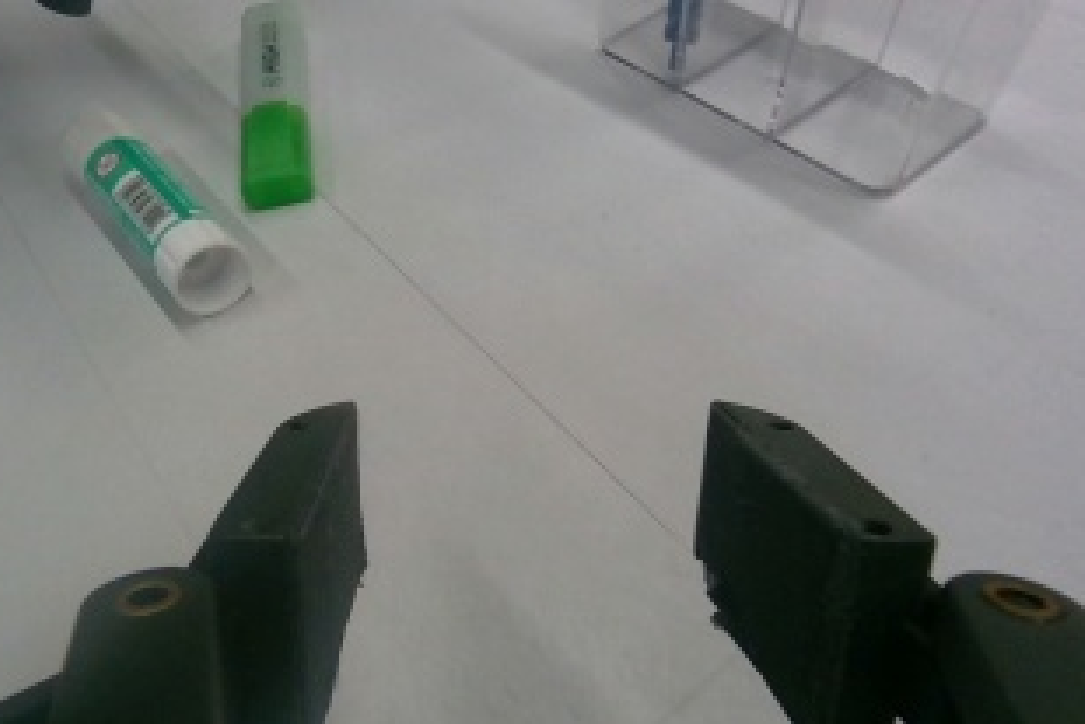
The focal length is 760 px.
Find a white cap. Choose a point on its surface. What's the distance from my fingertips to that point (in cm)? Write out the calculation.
Where the fingertips would meet: pixel (524, 463), depth ≈ 11.2 cm
White cap: pixel (201, 257), depth ≈ 21.9 cm
Ahead = object depth − fingertip depth = 21.9 − 11.2 = 10.7 cm
Right of the fingertips ≈ -8.5 cm
Down from the fingertips ≈ -5.3 cm
Distance = √(ahead² + right² + down²) = √(10.7² + (-8.5)² + (-5.3)²) = 14.7 cm
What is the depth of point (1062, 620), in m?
0.063
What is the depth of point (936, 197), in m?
0.230
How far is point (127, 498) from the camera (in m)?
0.198
